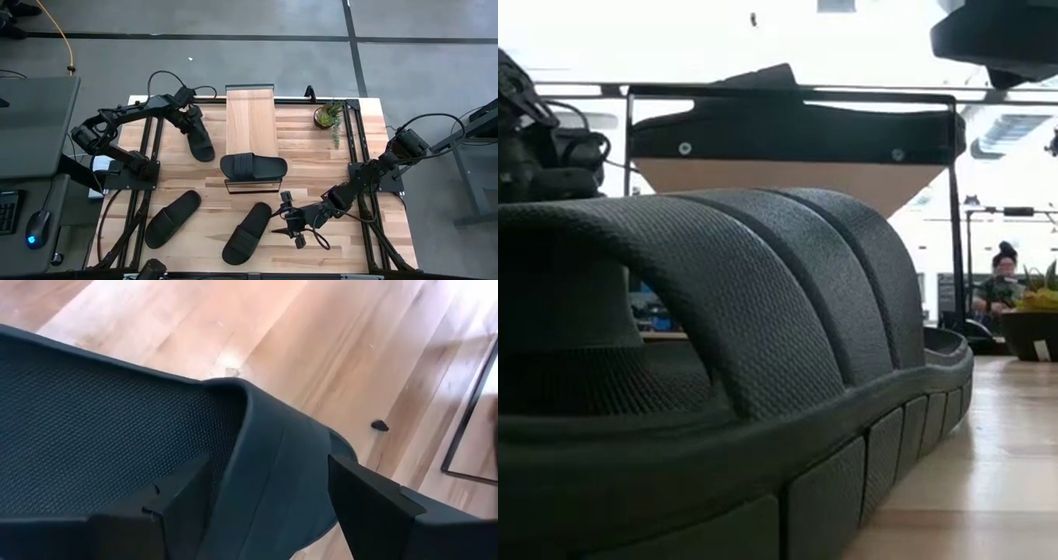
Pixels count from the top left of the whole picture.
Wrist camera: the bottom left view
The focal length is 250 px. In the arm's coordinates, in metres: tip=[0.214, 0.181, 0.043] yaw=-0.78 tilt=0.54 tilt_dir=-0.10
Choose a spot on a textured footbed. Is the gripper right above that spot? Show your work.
Textured footbed: pixel (101, 428)
Going straight down, the gripper lands at: (225, 449)
Offset right in the picture ≈ -0.071 m
Offset up in the picture ≈ 0.015 m
Picture right, in the arm's axes = (cos(yaw), sin(yaw)) = (cos(-0.78), sin(-0.78)) = (0.711, -0.703)
Picture up, in the arm's axes = (-sin(yaw), cos(yaw)) = (0.703, 0.711)
Move = offset right × picture right + offset up × picture up = -0.071 × (0.711, -0.703) + 0.015 × (0.703, 0.711) = (-0.040, 0.061) m
New position = tip + move = (0.214, 0.181) + (-0.040, 0.061) = (0.174, 0.242) m
Distance to move = √((-0.040)² + 0.061²) = 0.073 m
Lined up (within 0.02 m)? 0.073 ≥ 0.02, so no
